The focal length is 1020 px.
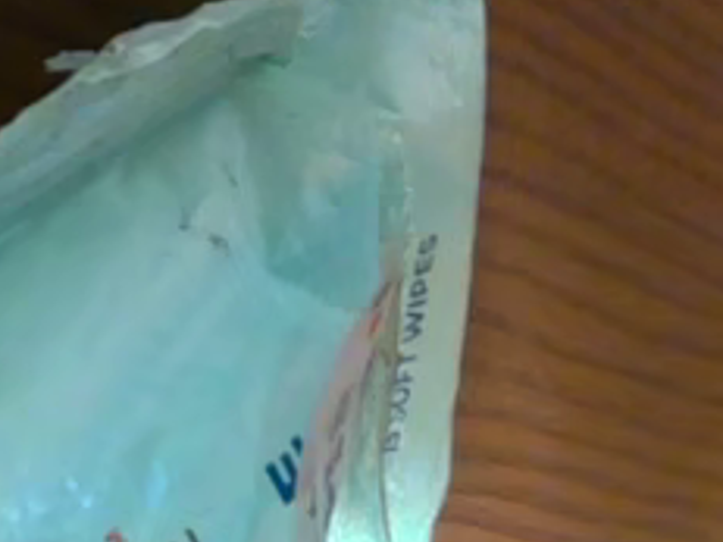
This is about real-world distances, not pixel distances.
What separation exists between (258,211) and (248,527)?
0.03 m

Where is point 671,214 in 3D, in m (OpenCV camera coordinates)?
(0.039, -0.007, 0.148)

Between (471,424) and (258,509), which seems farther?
(471,424)

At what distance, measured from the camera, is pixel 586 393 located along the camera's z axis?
14.5 cm

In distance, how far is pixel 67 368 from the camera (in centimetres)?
6.8

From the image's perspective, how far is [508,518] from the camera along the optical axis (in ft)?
0.46

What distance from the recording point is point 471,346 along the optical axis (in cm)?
12.9

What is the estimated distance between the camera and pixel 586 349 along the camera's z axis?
0.470ft

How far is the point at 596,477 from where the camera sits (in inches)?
5.93

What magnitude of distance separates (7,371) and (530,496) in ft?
0.30

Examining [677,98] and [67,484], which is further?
[677,98]

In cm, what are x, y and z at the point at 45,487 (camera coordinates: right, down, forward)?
(-2.1, 1.4, 6.4)

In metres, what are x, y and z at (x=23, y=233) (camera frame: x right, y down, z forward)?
(-0.024, -0.003, 0.072)

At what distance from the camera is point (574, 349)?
0.14m

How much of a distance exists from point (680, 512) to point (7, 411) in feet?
0.41

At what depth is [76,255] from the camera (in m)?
0.07

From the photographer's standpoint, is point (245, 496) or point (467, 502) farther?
point (467, 502)

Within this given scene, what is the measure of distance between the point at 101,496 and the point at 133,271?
1.7cm

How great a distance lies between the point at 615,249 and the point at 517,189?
0.02m

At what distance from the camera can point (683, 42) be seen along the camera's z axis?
14.2 centimetres
